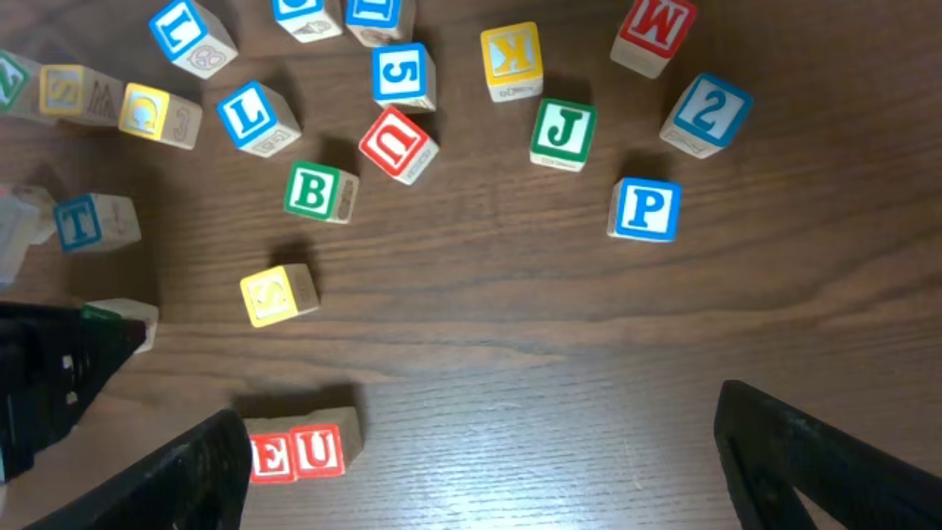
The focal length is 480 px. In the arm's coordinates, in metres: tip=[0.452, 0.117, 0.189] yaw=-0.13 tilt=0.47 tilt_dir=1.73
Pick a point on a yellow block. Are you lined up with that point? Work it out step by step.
Yellow block: at (511, 41)
Where the gripper would land: (514, 329)
Offset right in the image ≈ 0.001 m
Offset up in the image ≈ 0.156 m
Image right, in the arm's axes = (cos(yaw), sin(yaw)) = (cos(-0.13), sin(-0.13)) = (0.992, -0.130)
Image up, in the arm's axes = (-sin(yaw), cos(yaw)) = (0.130, 0.992)
Move = offset right · image right + offset up · image up = 0.001 · (0.992, -0.130) + 0.156 · (0.130, 0.992) = (0.021, 0.155) m
Target = tip + move = (0.452, 0.117) + (0.021, 0.155) = (0.473, 0.272) m
Distance to move = √(0.021² + 0.155²) = 0.156 m
Lined up (within 0.02 m)? 0.156 ≥ 0.02, so no
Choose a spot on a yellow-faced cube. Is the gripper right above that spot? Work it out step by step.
Yellow-faced cube: at (280, 293)
Where the gripper would land: (514, 329)
Offset right in the image ≈ -0.134 m
Offset up in the image ≈ 0.022 m
Image right, in the arm's axes = (cos(yaw), sin(yaw)) = (cos(-0.13), sin(-0.13)) = (0.992, -0.130)
Image up, in the arm's axes = (-sin(yaw), cos(yaw)) = (0.130, 0.992)
Move = offset right · image right + offset up · image up = -0.134 · (0.992, -0.130) + 0.022 · (0.130, 0.992) = (-0.130, 0.039) m
Target = tip + move = (0.452, 0.117) + (-0.130, 0.039) = (0.322, 0.156) m
Distance to move = √((-0.130)² + 0.039²) = 0.136 m
Lined up (within 0.02 m)? 0.136 ≥ 0.02, so no
